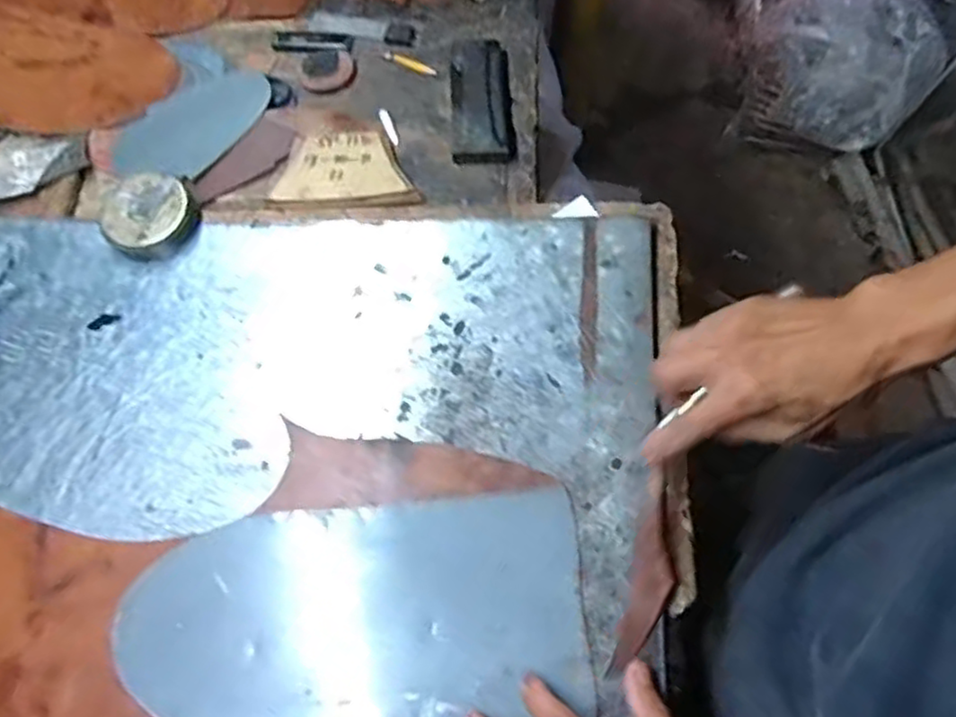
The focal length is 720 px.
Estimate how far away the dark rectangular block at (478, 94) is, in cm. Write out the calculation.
Edge pixels: (480, 40), (483, 163)
True size across the line of sight ≈ 11.8 cm
Size in the image = √((483 − 480)² + (163 − 40)²) = 123 px
Depth = focal length × true size ÷ size in the image = 720 × 11.8 ÷ 123 = 69.1 cm
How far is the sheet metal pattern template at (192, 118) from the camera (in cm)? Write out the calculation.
Edge pixels: (116, 176), (264, 76)
True size across the line of sight ≈ 17.2 cm
Size in the image = √((264 − 116)² + (176 − 76)²) = 179 px
Depth = focal length × true size ÷ size in the image = 720 × 17.2 ÷ 179 = 69.2 cm
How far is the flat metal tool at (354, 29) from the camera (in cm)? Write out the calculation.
Edge pixels: (307, 21), (415, 36)
True size across the line of sight ≈ 11.3 cm
Size in the image = √((415 − 307)² + (36 − 21)²) = 109 px
Depth = focal length × true size ÷ size in the image = 720 × 11.3 ÷ 109 = 74.6 cm
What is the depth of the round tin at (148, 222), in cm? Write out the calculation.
Edge pixels: (98, 216), (200, 216)
True size across the line of sight ≈ 8.7 cm
Size in the image = 200 − 98 = 102 px
Depth = focal length × true size ÷ size in the image = 720 × 8.7 ÷ 102 = 61.4 cm
